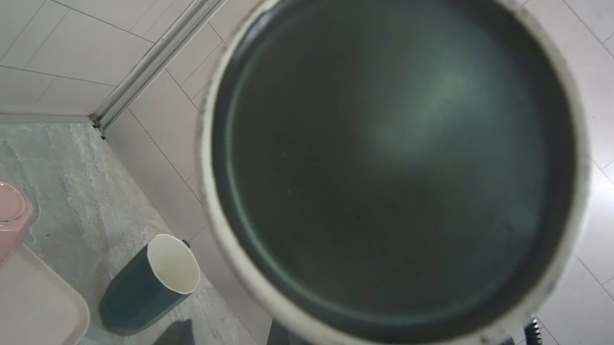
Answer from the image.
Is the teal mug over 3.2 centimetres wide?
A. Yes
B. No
A

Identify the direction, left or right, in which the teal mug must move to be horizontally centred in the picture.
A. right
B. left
A

